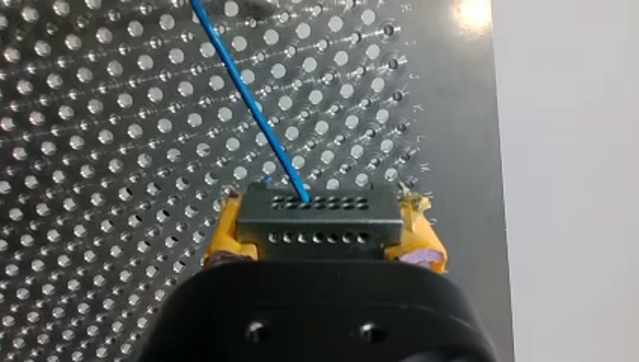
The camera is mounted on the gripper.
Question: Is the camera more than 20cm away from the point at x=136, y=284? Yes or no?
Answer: Yes.

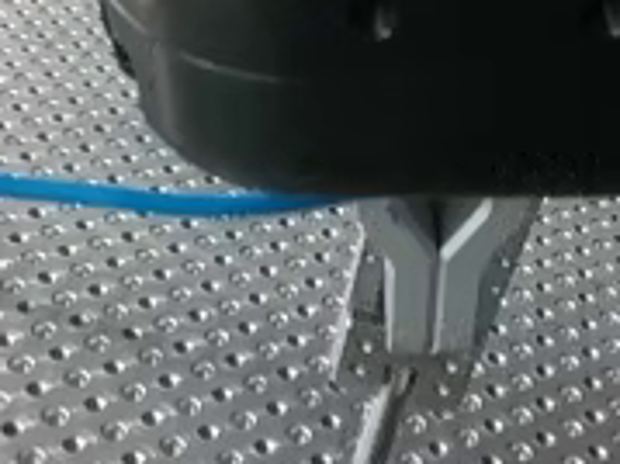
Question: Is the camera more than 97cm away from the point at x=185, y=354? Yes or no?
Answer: No.

